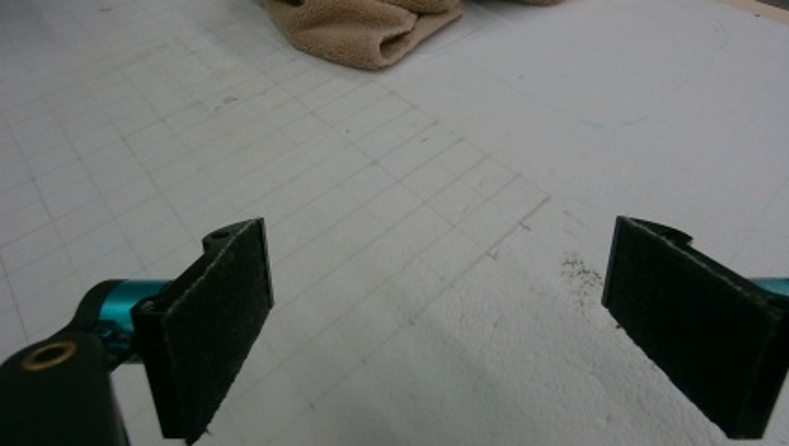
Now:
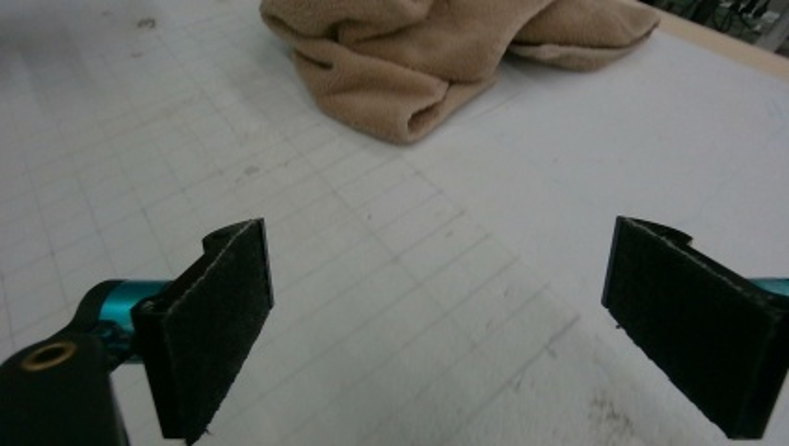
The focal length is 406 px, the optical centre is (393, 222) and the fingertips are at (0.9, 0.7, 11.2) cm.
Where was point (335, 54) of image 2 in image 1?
out of view
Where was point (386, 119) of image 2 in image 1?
[358, 44]
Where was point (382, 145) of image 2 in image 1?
[356, 72]
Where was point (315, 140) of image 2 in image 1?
[291, 72]
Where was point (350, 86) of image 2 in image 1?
[322, 19]
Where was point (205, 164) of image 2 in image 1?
[183, 97]
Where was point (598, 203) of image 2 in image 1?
[562, 108]
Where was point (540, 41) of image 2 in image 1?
out of view
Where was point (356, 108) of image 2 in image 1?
[329, 38]
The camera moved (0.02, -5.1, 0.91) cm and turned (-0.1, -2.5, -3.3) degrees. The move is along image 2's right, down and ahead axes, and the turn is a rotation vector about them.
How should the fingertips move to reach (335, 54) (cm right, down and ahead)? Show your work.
Same point in image 1: out of view, so can't triangulate
Depth ~ 26.2 cm
Right of the camera = (x - centre x) * depth / focal length = (335 - 393) * 26.2 / 406 = -3.7 cm
Down from the camera = (y - centre y) * depth / focal length = (54 - 222) * 26.2 / 406 = -10.8 cm
From the fingertips = (right, down, depth) - fingertips = (-3.7, -10.8, 26.2) - (0.9, 0.7, 11.2) = (-4.6, -11.5, 15.0) cm
Between the fingers? no
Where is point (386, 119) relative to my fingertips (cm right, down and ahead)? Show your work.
Same point in image 1: (358, 44)
Lens distortion: small
Corrected for the turn = (358, 44) rotated by (0.1, 2.5, 3.3) degrees = (386, 42)
Shift in y = 42 - 119 = -77 px
Pixels from centre = 42 - 222 = -180 px
Depth = (focal length * move down - pixels from centre * move ahead) / shift = (406 * (-5.1) - (-180) * 0.91) / (-77) = (-2070.6 - (-163.8)) / (-77) = -1906.8 / (-77) = 24.8 cm
Right of the camera = (x - centre x) * depth / focal length = (386 - 393) * 24.8 / 406 = -0.4 cm
Down from the camera = (y - centre y) * depth / focal length = (119 - 222) * 24.8 / 406 = -6.3 cm
From the fingertips = (right, down, depth) - fingertips = (-0.4, -6.3, 24.8) - (0.9, 0.7, 11.2) = (-1.3, -7.0, 13.6) cm
Between the fingers? no
